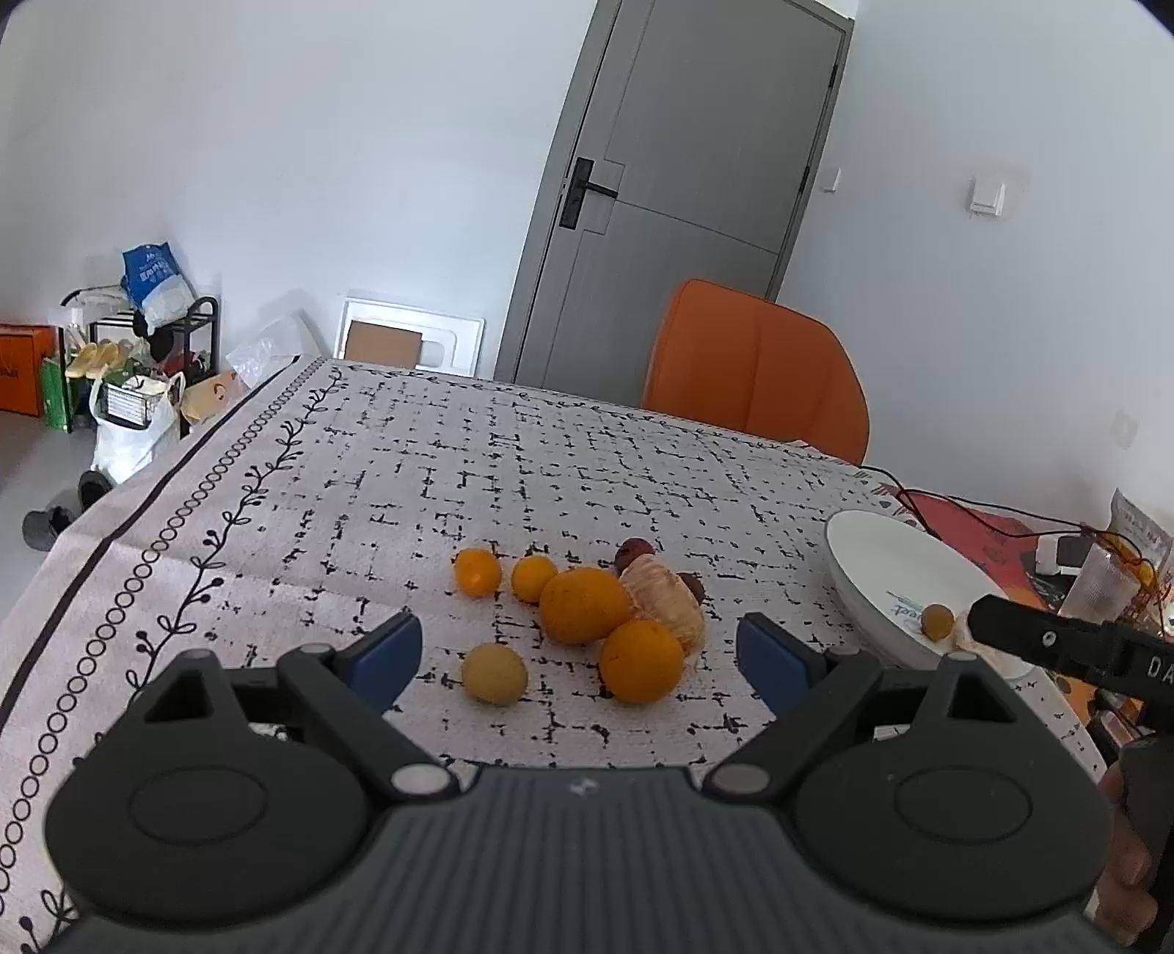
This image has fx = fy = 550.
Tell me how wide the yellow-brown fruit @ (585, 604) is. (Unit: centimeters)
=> 4.3 centimetres.
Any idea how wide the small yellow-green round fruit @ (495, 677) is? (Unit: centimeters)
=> 2.8 centimetres.
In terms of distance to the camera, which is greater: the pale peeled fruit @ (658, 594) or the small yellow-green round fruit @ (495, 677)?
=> The pale peeled fruit.
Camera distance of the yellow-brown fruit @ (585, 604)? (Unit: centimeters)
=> 24.4 centimetres.
